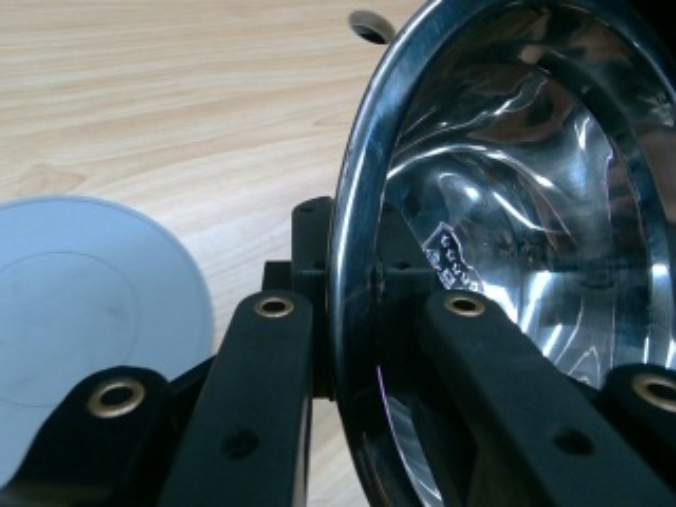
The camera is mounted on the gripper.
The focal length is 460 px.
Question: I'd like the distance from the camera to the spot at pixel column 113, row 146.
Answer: Around 29.4 centimetres.

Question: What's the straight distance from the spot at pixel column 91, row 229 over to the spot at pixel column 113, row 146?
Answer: I'd say 6.6 centimetres.

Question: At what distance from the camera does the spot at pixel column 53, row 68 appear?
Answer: The camera is 30.8 centimetres from the spot at pixel column 53, row 68.

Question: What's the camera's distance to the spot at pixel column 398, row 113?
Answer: 8.9 centimetres, roughly.

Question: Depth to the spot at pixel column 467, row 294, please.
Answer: It's roughly 8.3 centimetres from the lens.

